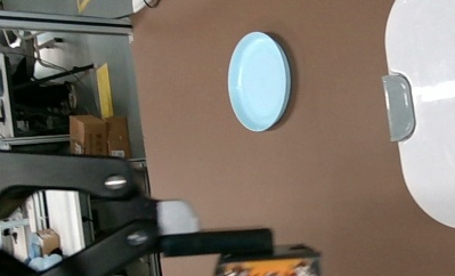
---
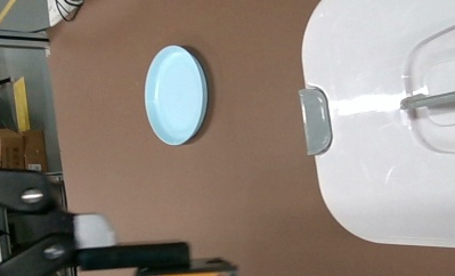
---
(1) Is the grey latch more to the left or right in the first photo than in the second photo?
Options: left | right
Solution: right
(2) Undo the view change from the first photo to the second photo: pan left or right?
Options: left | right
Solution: left
